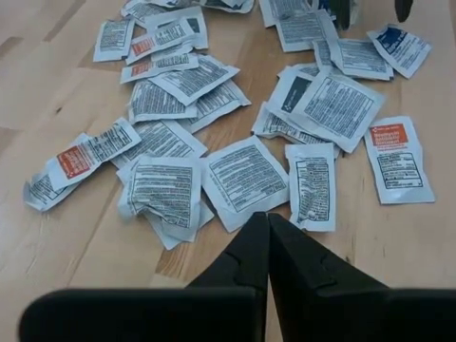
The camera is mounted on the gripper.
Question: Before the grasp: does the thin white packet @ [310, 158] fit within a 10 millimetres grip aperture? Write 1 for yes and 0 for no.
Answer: 0

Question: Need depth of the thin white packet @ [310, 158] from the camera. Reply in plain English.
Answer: In this image, the depth of the thin white packet @ [310, 158] is roughly 19.8 centimetres.

